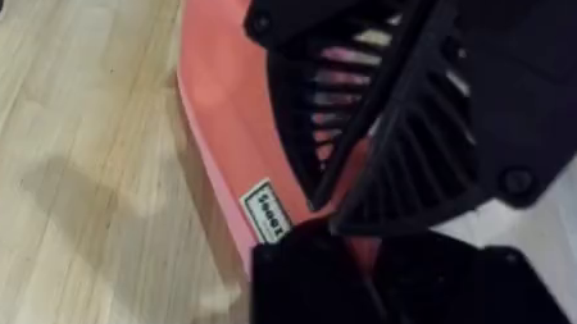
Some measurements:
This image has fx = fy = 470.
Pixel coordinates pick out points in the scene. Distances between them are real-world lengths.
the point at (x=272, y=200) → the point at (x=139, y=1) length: 25.3 centimeters
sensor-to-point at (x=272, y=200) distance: 18.8 centimeters
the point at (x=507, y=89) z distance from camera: 12.7 centimeters
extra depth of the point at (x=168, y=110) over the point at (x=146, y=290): 6.9 centimeters
